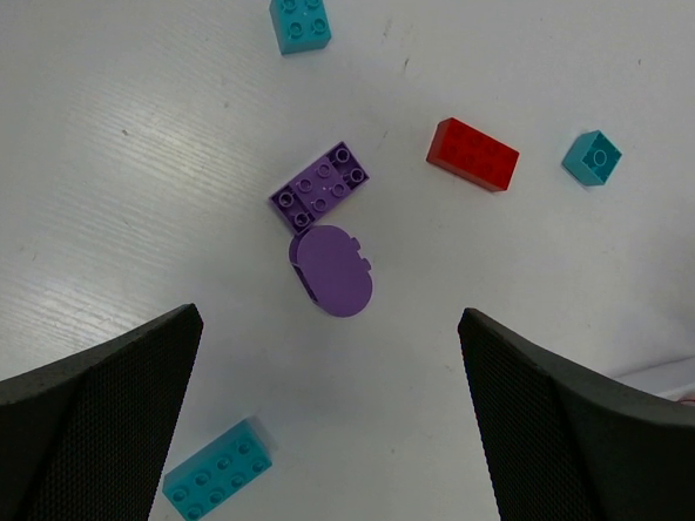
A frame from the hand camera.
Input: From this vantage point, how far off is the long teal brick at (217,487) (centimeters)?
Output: 29 cm
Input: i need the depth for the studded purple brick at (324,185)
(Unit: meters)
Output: 0.30 m
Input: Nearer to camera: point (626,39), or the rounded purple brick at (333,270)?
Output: the rounded purple brick at (333,270)
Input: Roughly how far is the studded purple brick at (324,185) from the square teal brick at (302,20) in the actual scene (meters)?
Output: 0.10 m
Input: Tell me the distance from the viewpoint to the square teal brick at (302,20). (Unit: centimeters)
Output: 29 cm
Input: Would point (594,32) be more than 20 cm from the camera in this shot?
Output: yes
